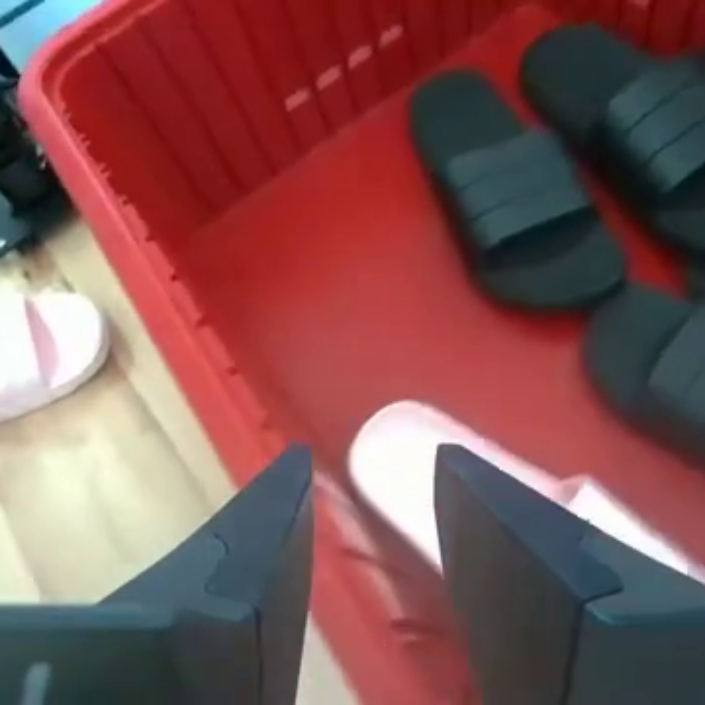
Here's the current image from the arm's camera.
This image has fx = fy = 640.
<question>my fingertips and the black slide at 543,247: how far apart?</question>
<answer>The gap from the gripper tips to the black slide at 543,247 is around 36.9 centimeters.</answer>
